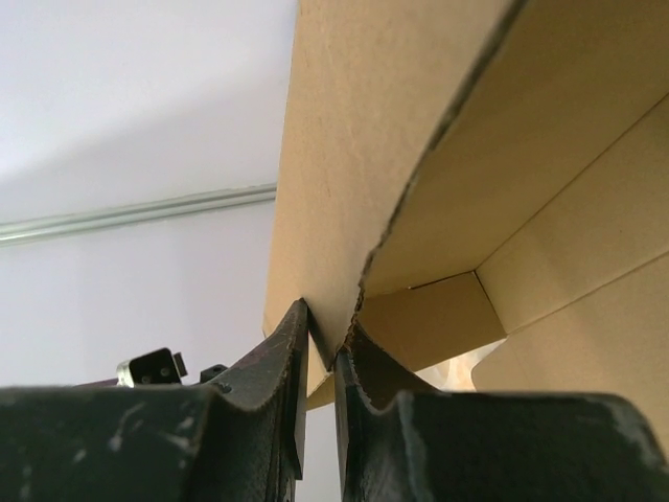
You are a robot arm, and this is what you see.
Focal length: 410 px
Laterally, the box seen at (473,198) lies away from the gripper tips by 7 cm right.
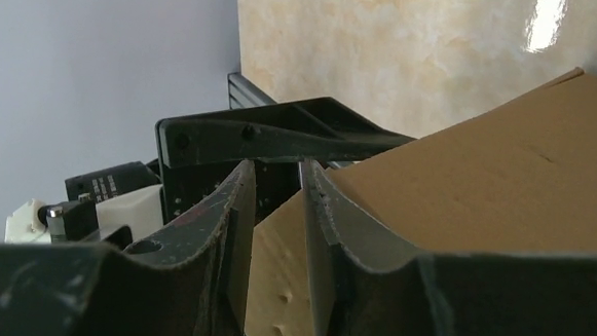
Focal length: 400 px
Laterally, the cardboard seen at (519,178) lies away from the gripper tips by 9 cm right.
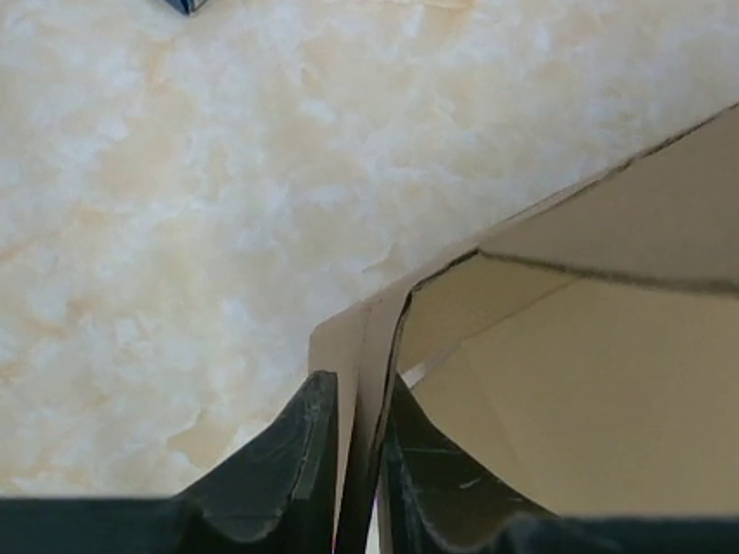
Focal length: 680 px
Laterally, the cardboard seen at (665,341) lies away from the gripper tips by 16 cm right.
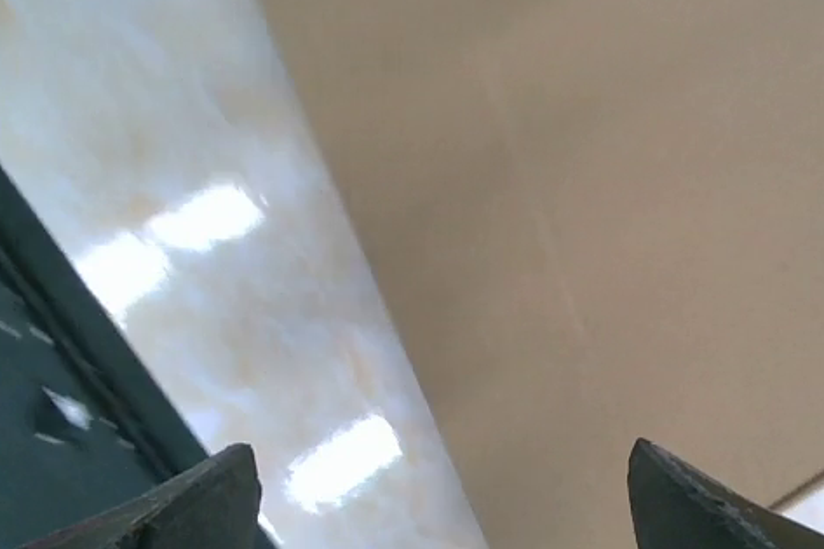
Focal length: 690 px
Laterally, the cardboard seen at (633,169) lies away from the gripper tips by 6 cm right.
